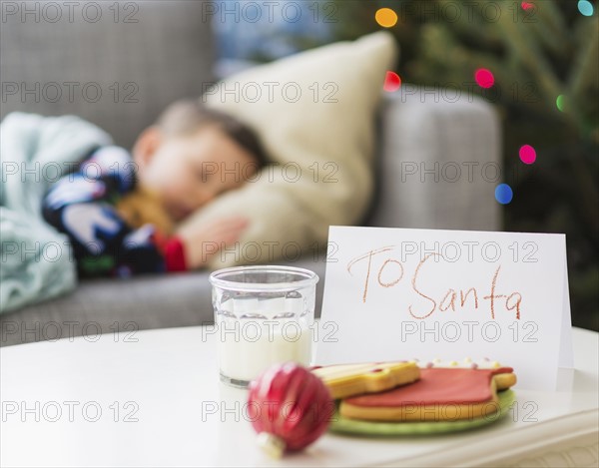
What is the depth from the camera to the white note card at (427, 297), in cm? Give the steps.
Edge pixels: (322, 303), (571, 313)
Actual span parallel to the image plane ≈ 21.0 cm
Span in pixels = sqrt((571 - 322)^2 + (313 - 303)^2) = 249 px
Focal length ≈ 1680 px
Depth = focal length * actual span / span in pixels = 1680 * 21.0 / 249 = 141.7 cm
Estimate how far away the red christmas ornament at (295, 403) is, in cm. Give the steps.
Edge pixels: (290, 363), (290, 452)
Actual span parallel to the image plane ≈ 6.6 cm
Span in pixels = 452 - 363 = 89 px
Depth = focal length * actual span / span in pixels = 1680 * 6.6 / 89 = 124.6 cm
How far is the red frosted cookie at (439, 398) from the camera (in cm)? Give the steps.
Edge pixels: (340, 402), (498, 399)
Actual span parallel to the image plane ≈ 12.1 cm
Span in pixels = sqrt((498 - 340)^2 + (402 - 399)^2) = 158 px
Depth = focal length * actual span / span in pixels = 1680 * 12.1 / 158 = 128.7 cm
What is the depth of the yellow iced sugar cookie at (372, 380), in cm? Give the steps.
Edge pixels: (317, 376), (420, 368)
Actual span parallel to the image plane ≈ 8.0 cm
Span in pixels = sqrt((420 - 317)^2 + (376 - 368)^2) = 103 px
Depth = focal length * actual span / span in pixels = 1680 * 8.0 / 103 = 130.5 cm
